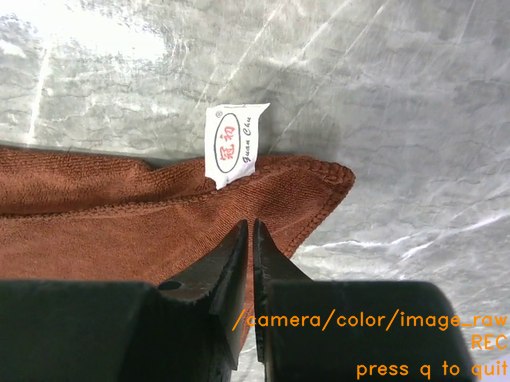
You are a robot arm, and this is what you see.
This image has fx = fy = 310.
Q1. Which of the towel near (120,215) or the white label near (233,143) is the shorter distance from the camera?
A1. The nearer one is the white label.

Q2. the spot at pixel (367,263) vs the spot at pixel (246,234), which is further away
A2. The spot at pixel (367,263) lies farther out.

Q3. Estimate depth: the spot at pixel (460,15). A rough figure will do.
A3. Around 108 millimetres.

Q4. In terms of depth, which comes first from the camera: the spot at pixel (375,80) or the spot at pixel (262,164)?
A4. Closer: the spot at pixel (375,80)

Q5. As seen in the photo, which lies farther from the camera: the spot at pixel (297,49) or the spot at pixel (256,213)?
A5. The spot at pixel (256,213), I'd say.

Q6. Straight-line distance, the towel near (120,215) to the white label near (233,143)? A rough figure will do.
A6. Looks like 80 millimetres.

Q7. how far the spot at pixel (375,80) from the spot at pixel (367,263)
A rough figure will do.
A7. Approximately 126 millimetres.

